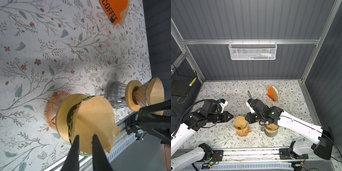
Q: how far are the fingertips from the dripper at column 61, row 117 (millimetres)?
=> 109
